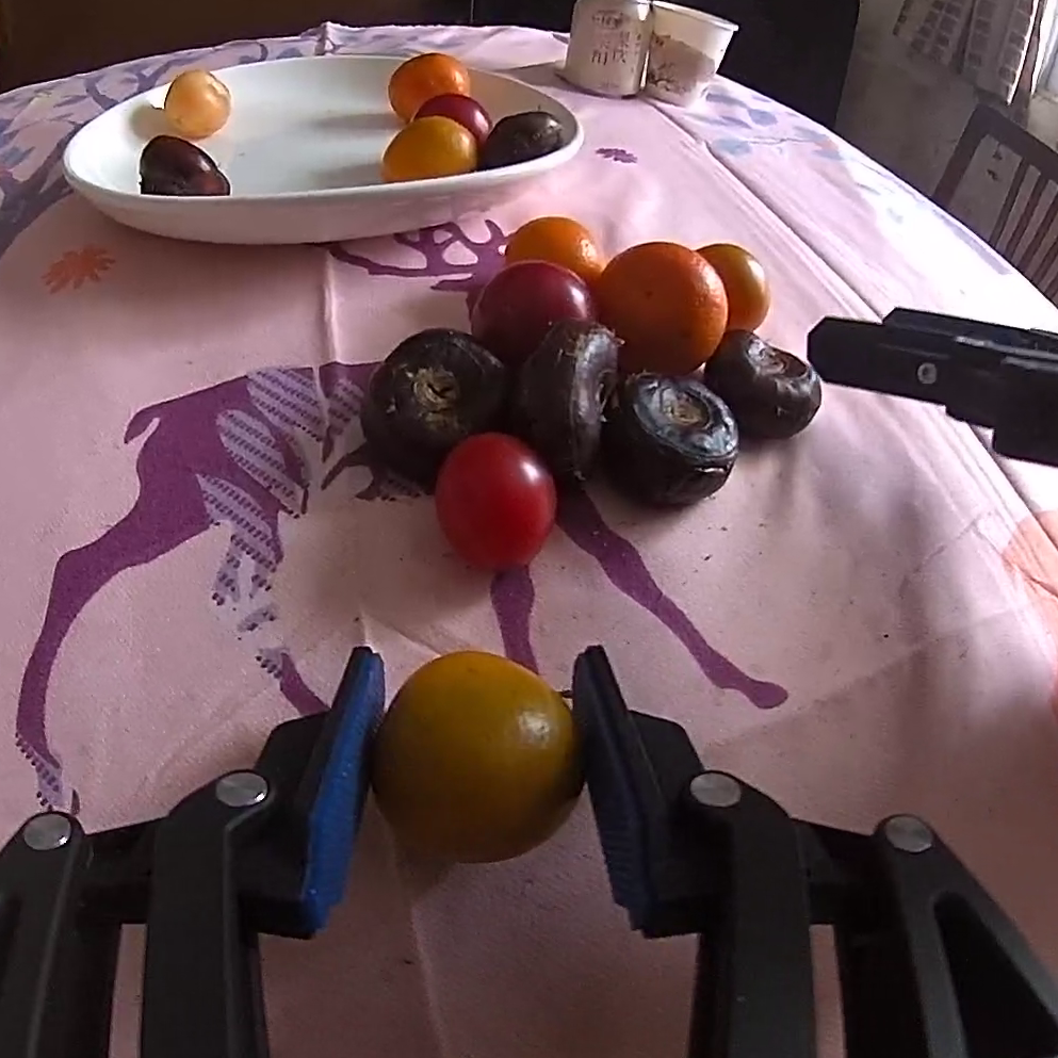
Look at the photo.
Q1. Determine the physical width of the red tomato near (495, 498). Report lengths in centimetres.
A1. 3

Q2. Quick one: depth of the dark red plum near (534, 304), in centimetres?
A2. 18

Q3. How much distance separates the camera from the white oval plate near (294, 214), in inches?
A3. 8

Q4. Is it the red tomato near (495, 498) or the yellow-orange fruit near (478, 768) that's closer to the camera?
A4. yellow-orange fruit

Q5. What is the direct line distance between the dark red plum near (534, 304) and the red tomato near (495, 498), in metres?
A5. 0.07

